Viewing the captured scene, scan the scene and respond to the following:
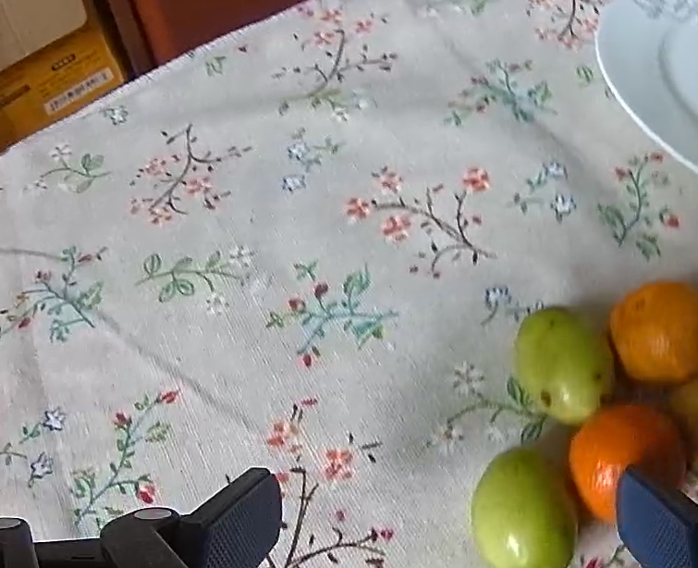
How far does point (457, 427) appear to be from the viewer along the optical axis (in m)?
0.197

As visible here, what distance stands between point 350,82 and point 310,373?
14.7 centimetres

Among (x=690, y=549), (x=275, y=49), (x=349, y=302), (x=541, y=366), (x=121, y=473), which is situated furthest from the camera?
(x=275, y=49)

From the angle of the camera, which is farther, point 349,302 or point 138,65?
point 138,65

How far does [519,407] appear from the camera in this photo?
19.7 cm

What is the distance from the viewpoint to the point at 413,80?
298mm

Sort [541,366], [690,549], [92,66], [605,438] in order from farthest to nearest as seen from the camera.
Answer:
1. [92,66]
2. [541,366]
3. [605,438]
4. [690,549]

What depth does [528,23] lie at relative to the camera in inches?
12.23

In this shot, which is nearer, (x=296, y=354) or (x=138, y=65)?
(x=296, y=354)

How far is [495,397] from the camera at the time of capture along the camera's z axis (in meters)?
0.201

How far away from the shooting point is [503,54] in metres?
0.302

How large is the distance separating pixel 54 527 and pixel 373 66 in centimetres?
23.2

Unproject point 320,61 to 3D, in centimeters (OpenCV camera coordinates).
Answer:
(-1.5, -10.4, 31.3)

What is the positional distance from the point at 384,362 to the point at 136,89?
7.76 inches

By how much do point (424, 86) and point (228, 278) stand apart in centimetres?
12.2

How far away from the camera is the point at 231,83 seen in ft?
1.025

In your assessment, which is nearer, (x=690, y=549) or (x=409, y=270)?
(x=690, y=549)

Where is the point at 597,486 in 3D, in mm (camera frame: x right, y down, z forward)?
(60, 49, 155)

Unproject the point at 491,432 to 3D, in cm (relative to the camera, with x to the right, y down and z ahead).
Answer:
(4.1, 4.3, 19.4)

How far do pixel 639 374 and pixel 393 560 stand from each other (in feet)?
0.279

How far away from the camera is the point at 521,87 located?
0.937 feet

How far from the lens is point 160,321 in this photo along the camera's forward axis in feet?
0.783

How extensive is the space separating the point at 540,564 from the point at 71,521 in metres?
0.140
